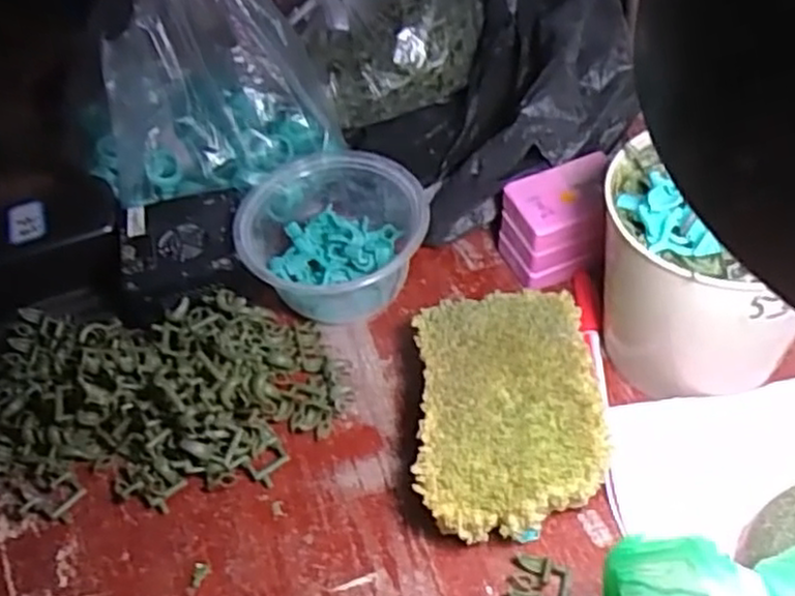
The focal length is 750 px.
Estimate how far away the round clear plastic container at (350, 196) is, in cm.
48.1
